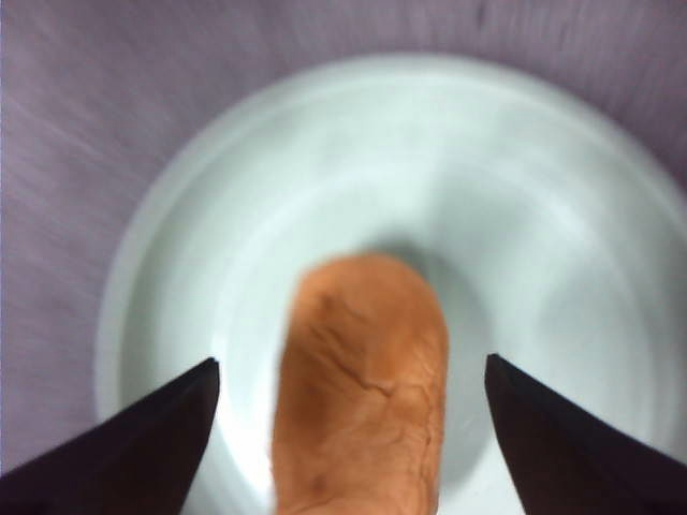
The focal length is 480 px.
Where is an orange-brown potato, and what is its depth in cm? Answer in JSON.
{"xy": [359, 417], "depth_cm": 12.1}
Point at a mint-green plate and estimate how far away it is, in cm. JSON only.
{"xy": [462, 166], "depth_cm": 15.8}
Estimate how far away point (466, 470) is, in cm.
15.9
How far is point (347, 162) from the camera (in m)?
0.165
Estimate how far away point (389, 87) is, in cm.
15.3
